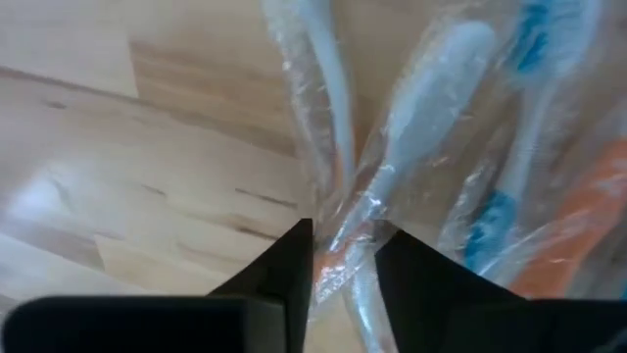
The side of the gripper that the toothbrush at (555, 30) is on is the right.
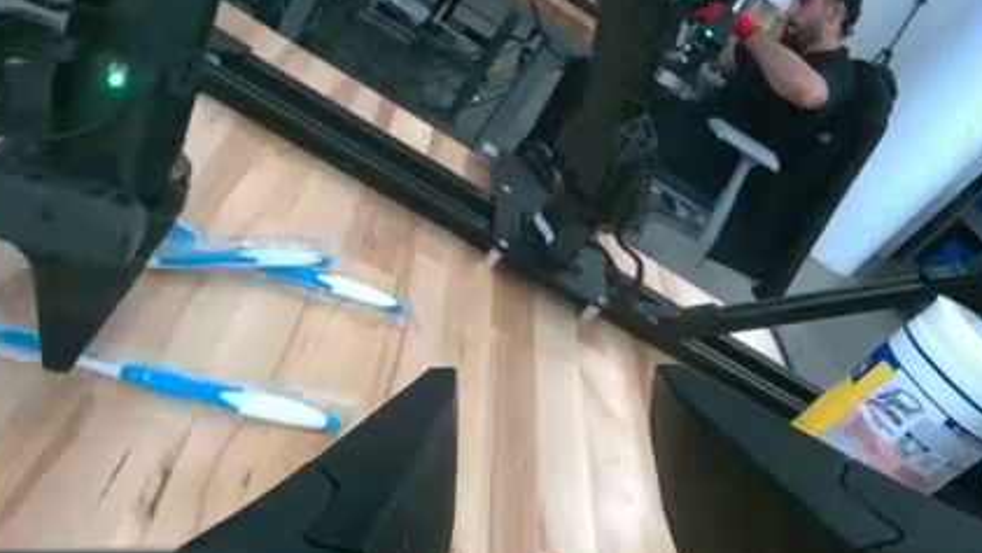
The side of the gripper that the toothbrush at (10, 341) is on is the left.
